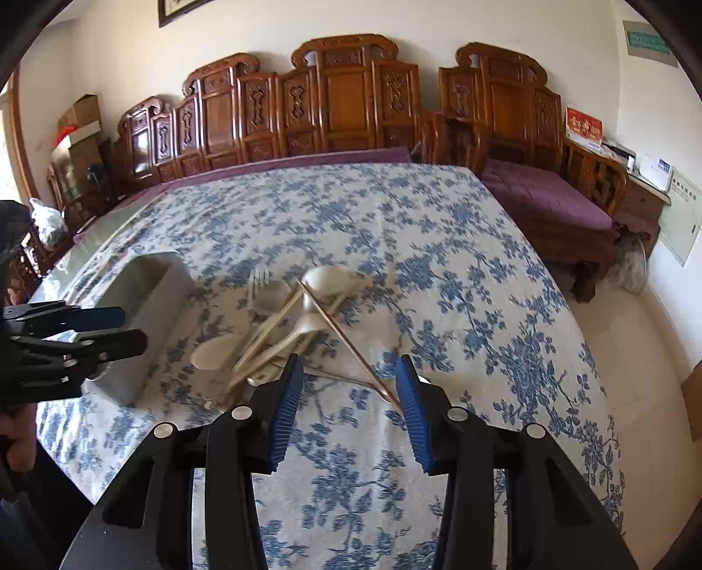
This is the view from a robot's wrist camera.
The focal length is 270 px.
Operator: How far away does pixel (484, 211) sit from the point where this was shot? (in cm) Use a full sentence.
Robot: Looking through the camera, pixel (484, 211) is about 43.4 cm away.
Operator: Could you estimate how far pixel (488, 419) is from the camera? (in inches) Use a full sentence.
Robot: Relative to the camera, pixel (488, 419) sits at a depth of 7.2 in.
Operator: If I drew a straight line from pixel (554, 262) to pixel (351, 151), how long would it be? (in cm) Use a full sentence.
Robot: The real-world distance between pixel (554, 262) and pixel (351, 151) is approximately 99.5 cm.
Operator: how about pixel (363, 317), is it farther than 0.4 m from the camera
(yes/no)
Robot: no
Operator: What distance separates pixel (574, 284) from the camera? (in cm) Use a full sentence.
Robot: The z-distance from the camera to pixel (574, 284) is 91.2 cm.
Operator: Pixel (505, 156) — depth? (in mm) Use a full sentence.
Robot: Pixel (505, 156) lies at roughly 1054 mm from the camera.
